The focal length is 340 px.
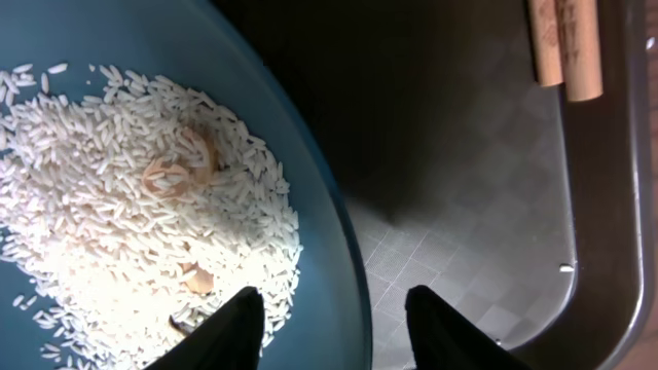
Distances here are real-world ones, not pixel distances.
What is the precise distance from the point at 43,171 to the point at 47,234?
24mm

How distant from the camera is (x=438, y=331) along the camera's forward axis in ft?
0.217

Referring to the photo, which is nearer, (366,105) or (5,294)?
(366,105)

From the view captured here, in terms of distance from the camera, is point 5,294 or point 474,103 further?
point 5,294

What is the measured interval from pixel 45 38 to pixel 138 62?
0.102 ft

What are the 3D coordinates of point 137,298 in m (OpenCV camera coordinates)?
(-0.075, 0.043, 0.127)

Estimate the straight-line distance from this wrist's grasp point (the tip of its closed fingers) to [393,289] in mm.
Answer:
38

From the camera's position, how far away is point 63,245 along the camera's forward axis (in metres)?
0.119

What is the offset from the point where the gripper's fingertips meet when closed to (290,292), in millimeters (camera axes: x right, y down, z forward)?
(-15, 6, 30)

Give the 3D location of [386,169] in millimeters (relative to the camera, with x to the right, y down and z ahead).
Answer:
(18, -6, 111)

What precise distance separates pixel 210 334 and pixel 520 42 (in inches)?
4.39

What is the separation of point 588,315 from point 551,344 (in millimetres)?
18

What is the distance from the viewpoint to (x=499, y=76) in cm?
10.0

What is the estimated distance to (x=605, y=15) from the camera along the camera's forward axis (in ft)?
0.286

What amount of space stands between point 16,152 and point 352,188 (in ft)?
0.384

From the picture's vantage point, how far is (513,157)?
107 millimetres

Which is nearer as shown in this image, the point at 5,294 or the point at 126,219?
the point at 126,219

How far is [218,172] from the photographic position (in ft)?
0.368

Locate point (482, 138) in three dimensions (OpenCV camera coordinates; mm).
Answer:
(48, -15, 106)

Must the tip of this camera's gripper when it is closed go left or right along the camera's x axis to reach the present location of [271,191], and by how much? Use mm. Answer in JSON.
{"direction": "left", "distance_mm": 20}

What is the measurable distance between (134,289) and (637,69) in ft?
0.581

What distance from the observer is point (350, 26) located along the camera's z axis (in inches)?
3.90

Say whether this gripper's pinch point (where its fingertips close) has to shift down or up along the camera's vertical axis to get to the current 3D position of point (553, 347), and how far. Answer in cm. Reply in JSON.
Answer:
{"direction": "down", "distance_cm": 2.7}

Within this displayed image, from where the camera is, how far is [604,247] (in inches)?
4.34

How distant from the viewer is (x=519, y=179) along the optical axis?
10.9 centimetres
